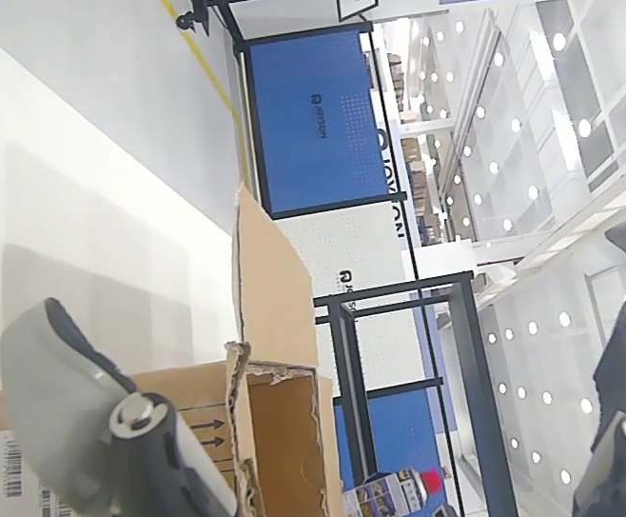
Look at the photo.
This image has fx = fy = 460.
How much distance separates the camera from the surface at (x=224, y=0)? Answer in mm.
3200 mm

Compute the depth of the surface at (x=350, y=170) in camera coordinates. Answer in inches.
142.3 in

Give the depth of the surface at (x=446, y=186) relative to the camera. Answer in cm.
550.3 cm

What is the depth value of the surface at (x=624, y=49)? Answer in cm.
369.6 cm

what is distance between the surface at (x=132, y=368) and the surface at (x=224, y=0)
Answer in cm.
329.6 cm

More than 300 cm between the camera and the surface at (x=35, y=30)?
No

